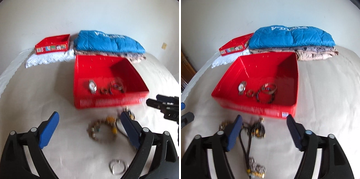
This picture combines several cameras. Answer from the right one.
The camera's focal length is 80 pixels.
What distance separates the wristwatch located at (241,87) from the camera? Roughly 0.290 m.
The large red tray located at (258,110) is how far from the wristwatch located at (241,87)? Roughly 0.133 m.
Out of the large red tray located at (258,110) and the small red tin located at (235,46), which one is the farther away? The small red tin.
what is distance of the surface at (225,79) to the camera Roughly 0.283 m.
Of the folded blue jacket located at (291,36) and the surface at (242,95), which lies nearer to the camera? The surface at (242,95).
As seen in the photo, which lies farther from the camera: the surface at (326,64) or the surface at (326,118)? The surface at (326,64).
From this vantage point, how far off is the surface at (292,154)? Roughly 0.148 m.
